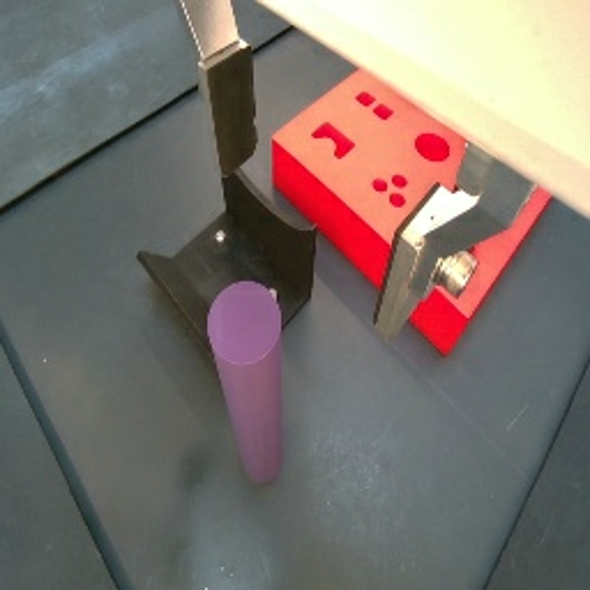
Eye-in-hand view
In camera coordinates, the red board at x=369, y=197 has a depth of 332 mm.
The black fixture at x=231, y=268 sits 350 mm from the camera.
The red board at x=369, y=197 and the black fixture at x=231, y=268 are 140 mm apart.
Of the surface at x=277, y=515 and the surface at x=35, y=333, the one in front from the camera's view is the surface at x=277, y=515.
